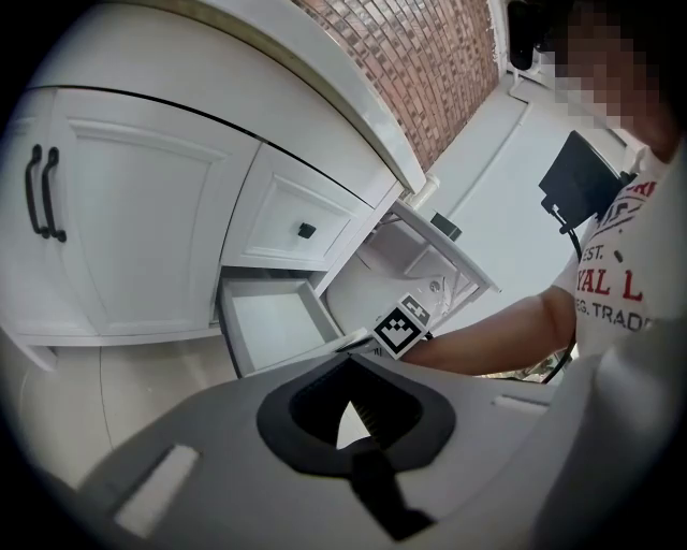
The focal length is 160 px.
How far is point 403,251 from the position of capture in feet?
4.077

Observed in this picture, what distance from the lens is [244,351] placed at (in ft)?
0.810

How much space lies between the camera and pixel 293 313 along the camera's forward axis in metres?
0.431

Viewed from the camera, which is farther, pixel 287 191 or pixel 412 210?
pixel 412 210

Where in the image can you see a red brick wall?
(429,64)

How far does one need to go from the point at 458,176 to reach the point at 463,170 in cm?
7.8

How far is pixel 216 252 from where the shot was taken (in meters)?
0.231

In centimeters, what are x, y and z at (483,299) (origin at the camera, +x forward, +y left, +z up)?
(93.6, -97.5, -19.3)

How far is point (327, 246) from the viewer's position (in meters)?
0.394

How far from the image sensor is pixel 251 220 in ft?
0.779

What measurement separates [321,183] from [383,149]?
132 mm

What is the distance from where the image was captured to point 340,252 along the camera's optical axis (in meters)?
0.441

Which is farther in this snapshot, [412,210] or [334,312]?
[334,312]

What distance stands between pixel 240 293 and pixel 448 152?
182.6 centimetres

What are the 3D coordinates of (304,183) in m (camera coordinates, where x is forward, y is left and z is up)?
(0.247, 0.070, 0.149)

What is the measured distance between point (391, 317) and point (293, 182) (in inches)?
10.24

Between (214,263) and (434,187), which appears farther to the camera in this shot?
(434,187)

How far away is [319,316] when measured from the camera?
1.480ft
